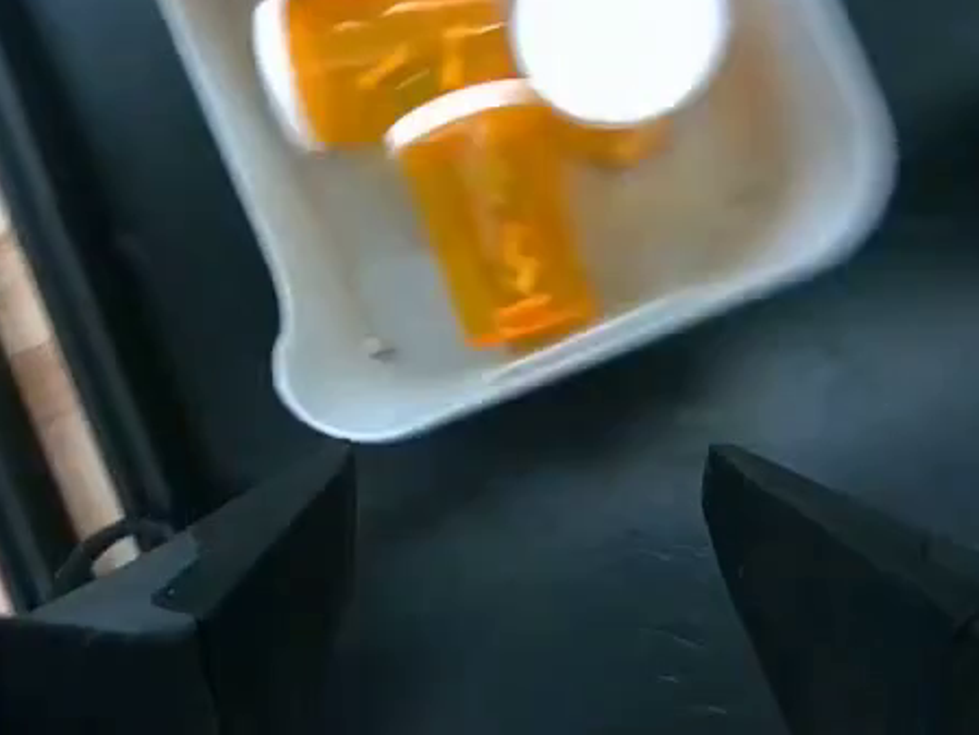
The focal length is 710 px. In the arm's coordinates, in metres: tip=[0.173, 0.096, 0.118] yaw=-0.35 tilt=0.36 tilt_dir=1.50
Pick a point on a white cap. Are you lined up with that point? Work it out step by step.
White cap: at (622, 11)
Going straight down, the gripper lands at: (541, 405)
Offset right in the picture ≈ 0.019 m
Offset up in the picture ≈ 0.096 m
Picture right, in the arm's axes = (cos(yaw), sin(yaw)) = (cos(-0.35), sin(-0.35)) = (0.939, -0.343)
Picture up, in the arm's axes = (-sin(yaw), cos(yaw)) = (0.343, 0.939)
Move = offset right × picture right + offset up × picture up = 0.019 × (0.939, -0.343) + 0.096 × (0.343, 0.939) = (0.051, 0.084) m
Target = tip + move = (0.173, 0.096) + (0.051, 0.084) = (0.224, 0.180) m
Length of the move = √(0.051² + 0.084²) = 0.098 m
Lined up (within 0.02 m)? 0.098 ≥ 0.02, so no
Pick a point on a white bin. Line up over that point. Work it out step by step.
White bin: at (718, 223)
Going straight down, the gripper lands at: (541, 405)
Offset right in the picture ≈ 0.056 m
Offset up in the picture ≈ 0.058 m
Picture right, in the arm's axes = (cos(yaw), sin(yaw)) = (cos(-0.35), sin(-0.35)) = (0.939, -0.343)
Picture up, in the arm's axes = (-sin(yaw), cos(yaw)) = (0.343, 0.939)
Move = offset right × picture right + offset up × picture up = 0.056 × (0.939, -0.343) + 0.058 × (0.343, 0.939) = (0.072, 0.035) m
Target = tip + move = (0.173, 0.096) + (0.072, 0.035) = (0.245, 0.131) m
Length of the move = √(0.072² + 0.035²) = 0.080 m
Lined up already (within 0.02 m)? 0.080 ≥ 0.02, so no
